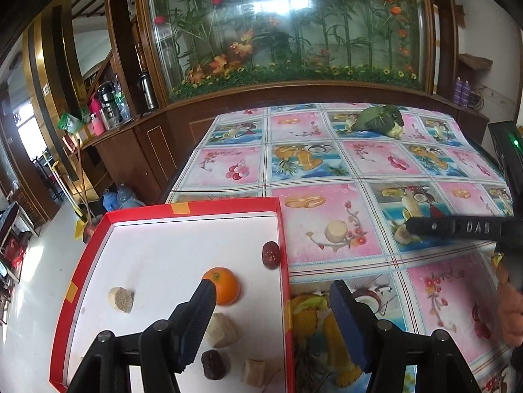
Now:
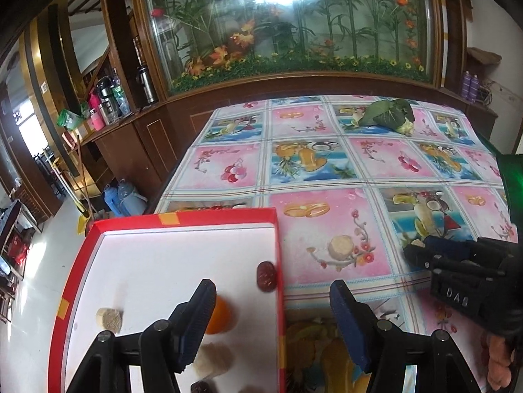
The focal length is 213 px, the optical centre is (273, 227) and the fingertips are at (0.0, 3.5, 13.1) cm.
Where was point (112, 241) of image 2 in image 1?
[123, 230]
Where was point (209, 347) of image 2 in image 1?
[220, 316]
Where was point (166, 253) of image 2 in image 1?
[177, 239]
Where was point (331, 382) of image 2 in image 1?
[333, 349]
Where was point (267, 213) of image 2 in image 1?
[271, 202]
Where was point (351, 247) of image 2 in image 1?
[345, 230]
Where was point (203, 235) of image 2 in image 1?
[211, 224]
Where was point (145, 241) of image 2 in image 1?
[156, 230]
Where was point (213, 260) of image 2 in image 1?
[221, 244]
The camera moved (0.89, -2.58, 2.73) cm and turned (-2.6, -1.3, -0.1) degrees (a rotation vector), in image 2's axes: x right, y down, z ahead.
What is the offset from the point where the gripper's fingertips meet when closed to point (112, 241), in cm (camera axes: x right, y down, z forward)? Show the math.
In image 1: (123, 230)
Lens distortion: too large to triangulate
Estimated depth ~ 23.5 cm
Right of the camera ~ -22.4 cm
Down from the camera ~ 2.0 cm
From the fingertips = (right, down, depth) - fingertips = (-22.4, 2.0, 23.5) - (0.0, 3.5, 13.1) = (-22.4, -1.5, 10.4) cm
If I closed now, would that point be between the fingertips? no
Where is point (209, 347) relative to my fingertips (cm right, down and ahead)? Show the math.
In image 1: (220, 316)
Lens distortion: too large to triangulate
Estimated depth ~ 13.9 cm
Right of the camera ~ -4.9 cm
Down from the camera ~ 9.2 cm
From the fingertips = (right, down, depth) - fingertips = (-4.9, 9.2, 13.9) - (0.0, 3.5, 13.1) = (-4.9, 5.7, 0.8) cm
If I closed now, would that point be between the fingertips? no
